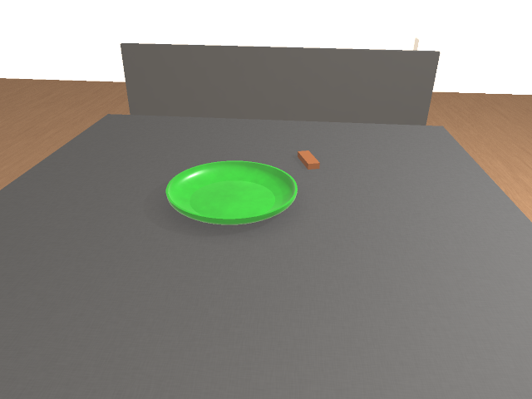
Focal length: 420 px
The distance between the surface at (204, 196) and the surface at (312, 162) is 0.268 m.
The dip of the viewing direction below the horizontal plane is 28°.
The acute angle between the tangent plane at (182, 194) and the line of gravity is 69°.
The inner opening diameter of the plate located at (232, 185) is 0.235 m.
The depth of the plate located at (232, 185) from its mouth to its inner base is 0.027 m.
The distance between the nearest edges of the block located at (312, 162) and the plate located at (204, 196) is 0.095 m.
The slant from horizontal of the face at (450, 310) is 0°.
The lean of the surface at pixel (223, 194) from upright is 90°.
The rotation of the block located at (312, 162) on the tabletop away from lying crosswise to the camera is 76°.
